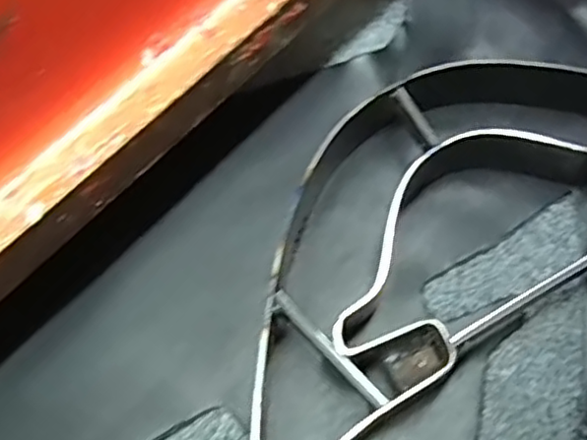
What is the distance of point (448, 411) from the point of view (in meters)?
0.269

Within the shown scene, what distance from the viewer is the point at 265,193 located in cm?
30.9

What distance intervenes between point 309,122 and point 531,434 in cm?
17.1

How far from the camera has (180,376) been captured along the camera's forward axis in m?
0.281

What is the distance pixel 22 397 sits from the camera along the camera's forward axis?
0.273m

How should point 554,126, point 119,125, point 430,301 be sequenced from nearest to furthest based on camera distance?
point 119,125
point 430,301
point 554,126

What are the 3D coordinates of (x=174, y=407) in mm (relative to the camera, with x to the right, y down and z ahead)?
(-48, 76, 275)

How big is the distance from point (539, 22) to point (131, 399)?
272 millimetres

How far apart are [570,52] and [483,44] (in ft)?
0.149

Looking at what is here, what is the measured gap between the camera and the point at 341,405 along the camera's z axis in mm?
270

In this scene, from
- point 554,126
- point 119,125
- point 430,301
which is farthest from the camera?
point 554,126

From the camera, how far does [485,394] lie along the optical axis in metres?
0.274

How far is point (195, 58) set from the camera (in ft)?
0.876

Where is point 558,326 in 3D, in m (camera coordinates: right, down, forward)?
(0.116, 0.047, 0.283)

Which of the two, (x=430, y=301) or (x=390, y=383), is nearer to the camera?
(x=390, y=383)

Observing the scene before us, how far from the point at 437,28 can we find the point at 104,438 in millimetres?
252

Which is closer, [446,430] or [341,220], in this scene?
[446,430]

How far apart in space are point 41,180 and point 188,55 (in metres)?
0.072

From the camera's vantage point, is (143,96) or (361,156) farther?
(361,156)

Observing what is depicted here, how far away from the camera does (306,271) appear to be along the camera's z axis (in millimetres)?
297

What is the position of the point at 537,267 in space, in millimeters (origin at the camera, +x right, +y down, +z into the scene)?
(111, 21, 295)

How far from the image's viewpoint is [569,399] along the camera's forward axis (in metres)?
0.269

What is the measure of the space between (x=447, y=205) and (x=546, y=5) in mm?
133
